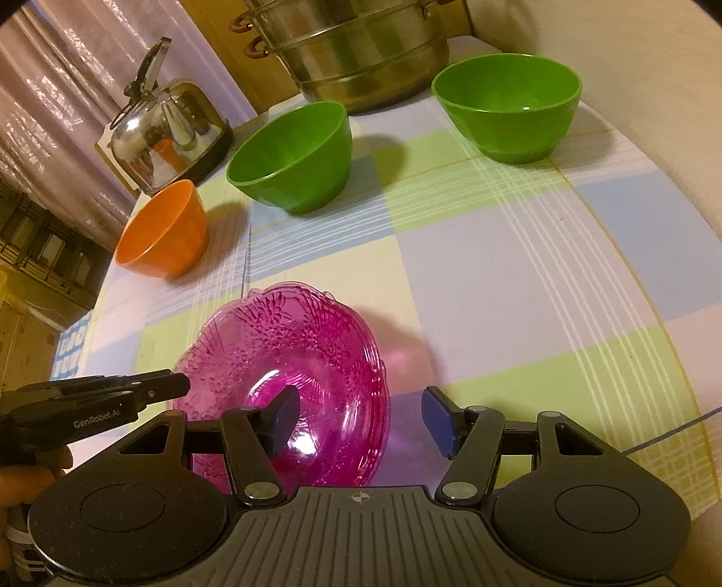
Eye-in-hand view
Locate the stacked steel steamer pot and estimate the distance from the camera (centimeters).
(356, 54), 35.3 cm

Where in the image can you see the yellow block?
I can't spot any yellow block.

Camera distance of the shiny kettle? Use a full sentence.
The picture puts the shiny kettle at a depth of 46.2 cm.

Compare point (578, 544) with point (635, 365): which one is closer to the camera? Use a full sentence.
Of point (578, 544) and point (635, 365), the camera is closer to point (578, 544).

